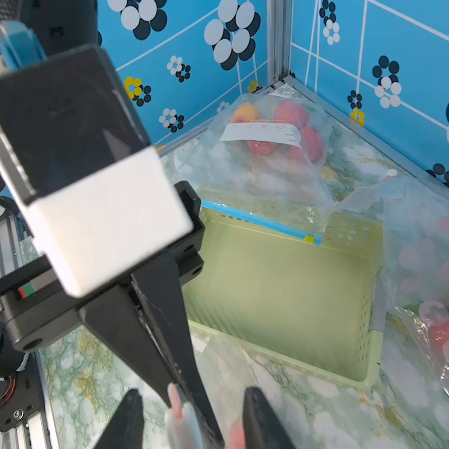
left or right for the light green basket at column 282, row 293

right

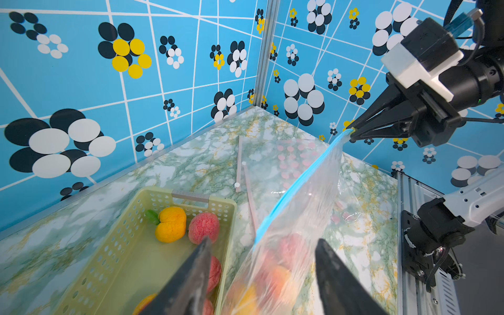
left or right for the pale green basket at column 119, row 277

left

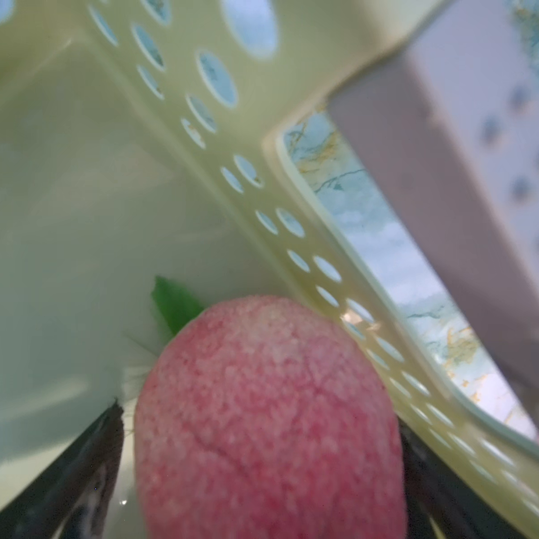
left or right for the green leaf

left

